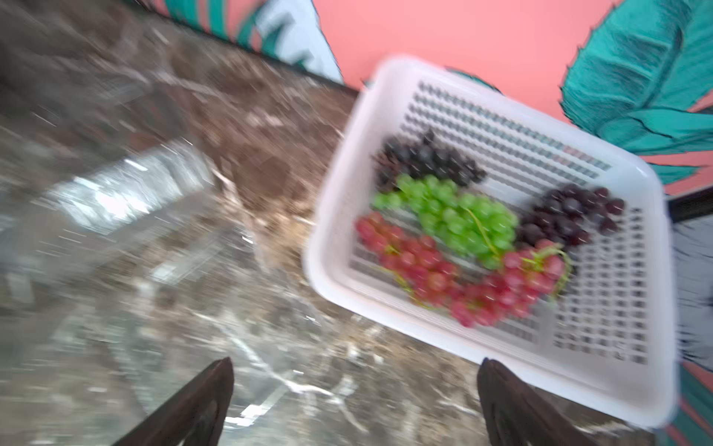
In the left-right direction, the white basket seen at (x=595, y=352) is displaced from the claw by 26.5 cm right.
The approach depth from the fingertips to the white basket seen at (x=595, y=352) is about 12.9 cm.
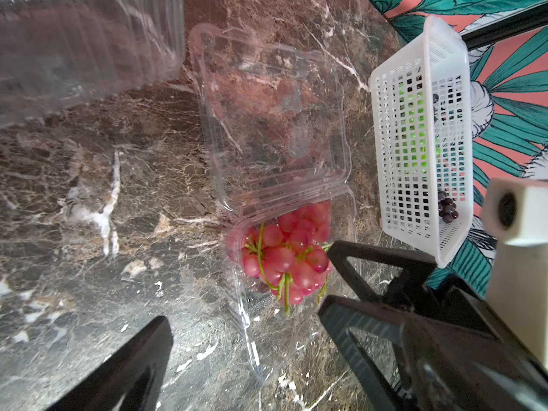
In the left-right direction, the container seen at (x=270, y=90) is displaced from the claw by 1.6 cm left.
The approach depth from the fingertips to the container seen at (x=270, y=90) is about 22.6 cm.
